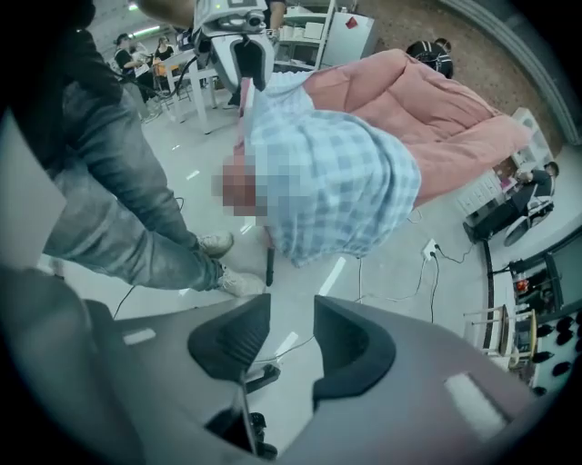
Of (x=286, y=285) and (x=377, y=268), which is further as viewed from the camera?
(x=377, y=268)

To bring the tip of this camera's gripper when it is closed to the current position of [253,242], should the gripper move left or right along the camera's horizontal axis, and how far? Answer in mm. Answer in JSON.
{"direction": "left", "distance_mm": 214}

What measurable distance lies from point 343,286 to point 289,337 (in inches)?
14.54

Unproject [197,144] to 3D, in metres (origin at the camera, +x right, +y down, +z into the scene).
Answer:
(-0.906, -0.772, 0.995)

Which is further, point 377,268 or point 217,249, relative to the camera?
point 377,268

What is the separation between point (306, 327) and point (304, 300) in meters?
0.129

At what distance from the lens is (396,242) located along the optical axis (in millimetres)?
858

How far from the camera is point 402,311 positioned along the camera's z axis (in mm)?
648

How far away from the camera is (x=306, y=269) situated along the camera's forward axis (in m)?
0.681

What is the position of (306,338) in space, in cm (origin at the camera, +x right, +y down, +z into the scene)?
(5.4, 50.9, 52.2)

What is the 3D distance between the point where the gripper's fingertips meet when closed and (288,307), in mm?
573

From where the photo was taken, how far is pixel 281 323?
538 millimetres

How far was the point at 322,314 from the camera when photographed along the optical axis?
0.093 meters

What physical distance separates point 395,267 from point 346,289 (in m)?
0.414

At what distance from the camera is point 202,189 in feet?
2.613

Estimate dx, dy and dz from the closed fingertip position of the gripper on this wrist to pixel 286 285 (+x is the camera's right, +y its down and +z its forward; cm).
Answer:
(-3.2, 22.9, 52.1)

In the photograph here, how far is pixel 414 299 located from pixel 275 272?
948mm

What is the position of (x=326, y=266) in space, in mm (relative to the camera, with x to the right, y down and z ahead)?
(171, 210, 705)

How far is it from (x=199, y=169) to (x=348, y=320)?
1.213m

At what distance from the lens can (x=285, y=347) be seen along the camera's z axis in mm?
486

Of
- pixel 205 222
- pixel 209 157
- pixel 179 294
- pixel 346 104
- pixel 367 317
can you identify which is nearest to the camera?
pixel 367 317

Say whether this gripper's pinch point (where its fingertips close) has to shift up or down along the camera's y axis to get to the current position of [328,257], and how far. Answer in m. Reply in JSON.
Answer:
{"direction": "down", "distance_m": 0.113}

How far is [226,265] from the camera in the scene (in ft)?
2.071

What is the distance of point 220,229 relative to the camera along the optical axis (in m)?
0.703

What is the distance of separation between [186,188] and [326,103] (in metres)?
0.972

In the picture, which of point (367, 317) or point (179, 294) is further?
point (179, 294)

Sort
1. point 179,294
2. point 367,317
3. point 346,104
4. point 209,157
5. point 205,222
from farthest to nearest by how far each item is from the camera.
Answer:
point 209,157, point 205,222, point 179,294, point 346,104, point 367,317
